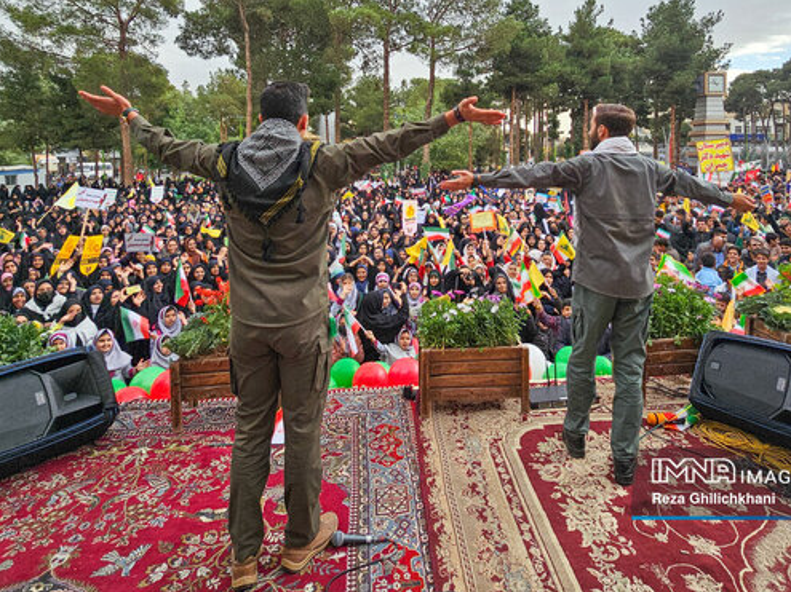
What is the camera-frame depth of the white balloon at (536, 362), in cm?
491.4
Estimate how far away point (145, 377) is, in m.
5.17
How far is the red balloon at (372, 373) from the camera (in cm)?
467.6
